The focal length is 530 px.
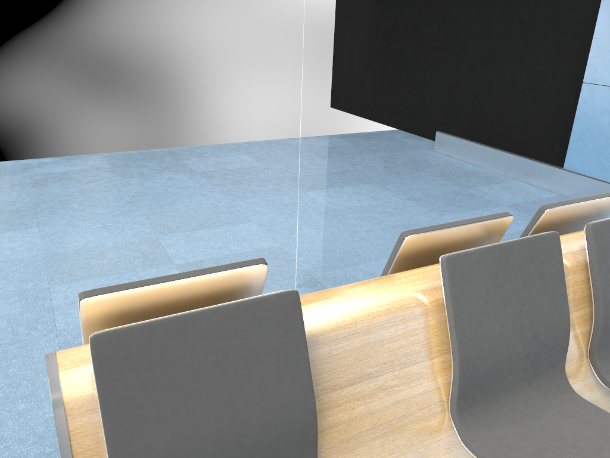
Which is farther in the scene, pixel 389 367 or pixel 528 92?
pixel 528 92

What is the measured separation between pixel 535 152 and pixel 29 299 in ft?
16.4

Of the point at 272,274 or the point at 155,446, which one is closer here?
the point at 155,446

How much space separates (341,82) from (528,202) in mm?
4815

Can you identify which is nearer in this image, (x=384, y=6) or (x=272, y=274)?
(x=272, y=274)

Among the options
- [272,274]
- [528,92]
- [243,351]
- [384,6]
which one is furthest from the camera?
[384,6]

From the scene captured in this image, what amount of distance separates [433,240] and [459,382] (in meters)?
0.46

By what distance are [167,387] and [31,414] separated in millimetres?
1307

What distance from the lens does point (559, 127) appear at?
5379 mm

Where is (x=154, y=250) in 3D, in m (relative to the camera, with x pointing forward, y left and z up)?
(3.58, 1.02, -0.15)

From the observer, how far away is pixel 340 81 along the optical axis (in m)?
8.88

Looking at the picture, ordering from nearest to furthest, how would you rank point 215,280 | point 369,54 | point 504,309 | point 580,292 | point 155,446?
point 155,446
point 215,280
point 504,309
point 580,292
point 369,54

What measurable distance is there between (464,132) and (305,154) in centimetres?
204

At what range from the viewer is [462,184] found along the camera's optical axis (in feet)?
17.3

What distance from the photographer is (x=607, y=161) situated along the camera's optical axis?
4631 mm

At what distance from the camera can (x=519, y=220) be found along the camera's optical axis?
4379mm

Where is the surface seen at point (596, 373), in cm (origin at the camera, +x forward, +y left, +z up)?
(188, -104, -51)

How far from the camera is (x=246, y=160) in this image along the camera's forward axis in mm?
5834

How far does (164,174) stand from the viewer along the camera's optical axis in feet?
17.1

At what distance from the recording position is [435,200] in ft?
15.7

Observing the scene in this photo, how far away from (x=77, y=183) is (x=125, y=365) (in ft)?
13.7

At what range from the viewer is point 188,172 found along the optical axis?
531 centimetres

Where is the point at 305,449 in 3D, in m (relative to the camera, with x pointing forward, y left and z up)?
(1.33, 0.00, -0.56)
